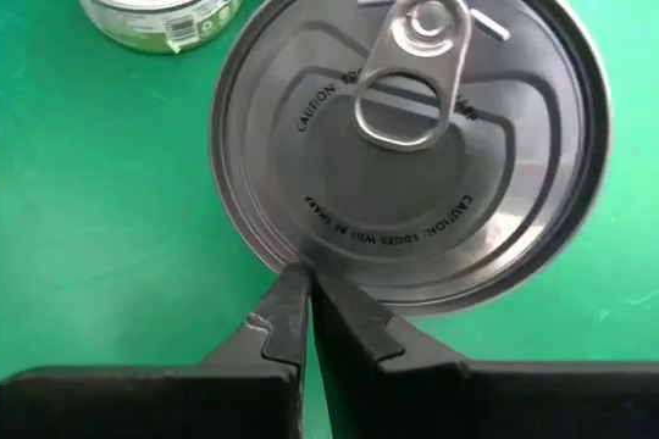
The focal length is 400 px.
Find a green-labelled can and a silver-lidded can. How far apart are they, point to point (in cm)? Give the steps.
Green-labelled can: pixel (159, 26), depth: about 17.3 cm
Silver-lidded can: pixel (435, 217), depth: about 12.0 cm
Gap in the image plane: about 13.0 cm
Depth gap = 17.3 - 12.0 = 5.3 cm
Straight-line distance = sqrt(gap in the image plane^2 + depth gap^2) = sqrt(13.0^2 + 5.3^2) = 14.0 cm
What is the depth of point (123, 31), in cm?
17.9
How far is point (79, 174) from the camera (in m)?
0.18
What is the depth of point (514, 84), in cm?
11.1
